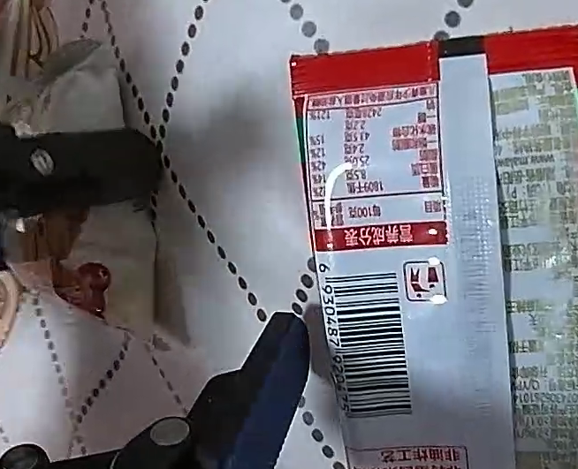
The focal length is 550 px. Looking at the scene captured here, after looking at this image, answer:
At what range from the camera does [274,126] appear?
5.16 inches

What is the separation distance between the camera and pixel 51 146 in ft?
0.384

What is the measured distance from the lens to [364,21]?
0.116m

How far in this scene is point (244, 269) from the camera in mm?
143

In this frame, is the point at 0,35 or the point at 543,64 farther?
the point at 0,35

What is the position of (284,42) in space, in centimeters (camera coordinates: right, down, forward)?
(-0.3, -4.6, 12.6)

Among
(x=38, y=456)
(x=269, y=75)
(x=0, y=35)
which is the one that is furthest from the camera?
(x=0, y=35)

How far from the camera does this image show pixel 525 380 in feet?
0.345

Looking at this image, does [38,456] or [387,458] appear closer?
[38,456]

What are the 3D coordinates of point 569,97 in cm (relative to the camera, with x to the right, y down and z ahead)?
(5.5, -2.7, 9.5)

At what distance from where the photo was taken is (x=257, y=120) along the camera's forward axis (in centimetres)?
13.3

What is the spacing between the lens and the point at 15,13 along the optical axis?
0.605 feet

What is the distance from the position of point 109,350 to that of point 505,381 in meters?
0.132

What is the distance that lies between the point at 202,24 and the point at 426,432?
0.380 feet

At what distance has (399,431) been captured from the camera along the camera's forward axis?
0.119 meters

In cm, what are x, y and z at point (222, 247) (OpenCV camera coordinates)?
(-1.8, 0.4, 14.5)

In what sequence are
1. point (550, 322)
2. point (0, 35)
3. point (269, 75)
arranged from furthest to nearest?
point (0, 35)
point (269, 75)
point (550, 322)

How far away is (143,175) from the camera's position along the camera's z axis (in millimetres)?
141

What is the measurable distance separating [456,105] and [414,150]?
0.042 ft

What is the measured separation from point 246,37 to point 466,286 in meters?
0.080

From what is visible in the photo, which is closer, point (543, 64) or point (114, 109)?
point (543, 64)
